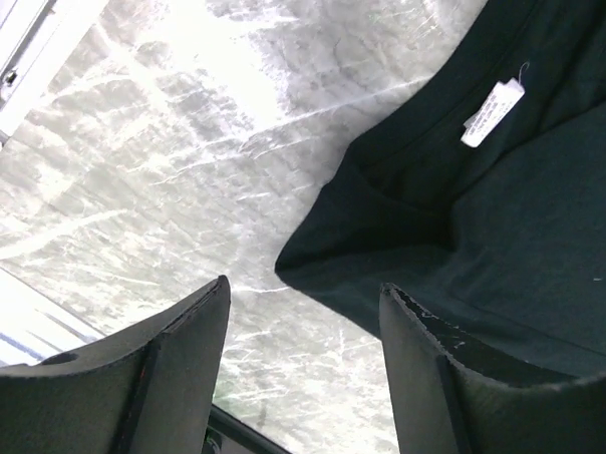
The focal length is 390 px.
Rotate the picture 90 degrees clockwise: which edge, bottom or top, is the black cloth at 512,235 now closer to?

bottom

If a plan requires the small white label at 505,95 to be left of the gripper in the camera view, is that requirement met?

no

